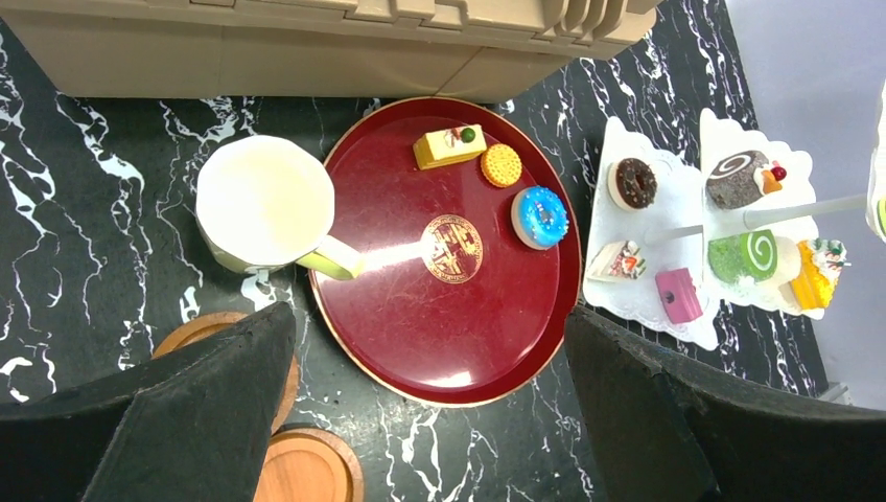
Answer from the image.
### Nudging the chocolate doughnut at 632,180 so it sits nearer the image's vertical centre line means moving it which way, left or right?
left

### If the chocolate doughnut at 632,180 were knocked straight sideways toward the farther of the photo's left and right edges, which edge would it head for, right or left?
left

